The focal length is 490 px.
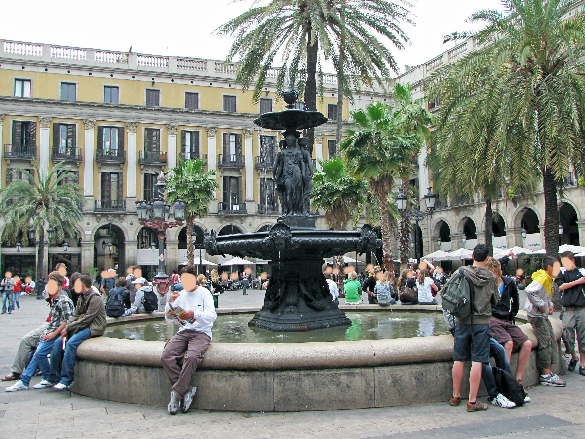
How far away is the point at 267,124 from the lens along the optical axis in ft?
27.9

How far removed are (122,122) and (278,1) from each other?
27822 mm

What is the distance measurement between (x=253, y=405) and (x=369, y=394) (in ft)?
3.97

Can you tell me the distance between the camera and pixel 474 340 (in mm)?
5027

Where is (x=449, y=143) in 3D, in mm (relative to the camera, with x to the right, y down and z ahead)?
(4681, -2269, 14609)

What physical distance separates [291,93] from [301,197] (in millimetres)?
1779

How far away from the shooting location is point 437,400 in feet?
17.1

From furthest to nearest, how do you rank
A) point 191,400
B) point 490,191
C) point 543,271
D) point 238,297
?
point 238,297 > point 490,191 > point 543,271 > point 191,400

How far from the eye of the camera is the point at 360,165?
2153 cm

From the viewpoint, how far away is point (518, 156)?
13.3m

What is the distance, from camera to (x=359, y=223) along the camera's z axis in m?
46.5

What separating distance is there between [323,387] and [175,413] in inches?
60.6

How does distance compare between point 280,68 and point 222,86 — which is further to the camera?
point 222,86

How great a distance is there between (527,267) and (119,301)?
2563cm

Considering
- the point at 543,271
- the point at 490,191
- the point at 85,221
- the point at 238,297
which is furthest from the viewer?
the point at 85,221

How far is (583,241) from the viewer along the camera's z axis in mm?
29312

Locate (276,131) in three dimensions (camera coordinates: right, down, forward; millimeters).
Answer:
(-1521, -8524, 47812)

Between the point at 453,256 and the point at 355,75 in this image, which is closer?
the point at 355,75

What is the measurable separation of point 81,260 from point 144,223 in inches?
992

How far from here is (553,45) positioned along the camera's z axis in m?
13.1

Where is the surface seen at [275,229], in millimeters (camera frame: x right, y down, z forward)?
(-235, 143, 6930)

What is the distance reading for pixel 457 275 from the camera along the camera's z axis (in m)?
5.10

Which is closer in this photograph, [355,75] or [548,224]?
[548,224]
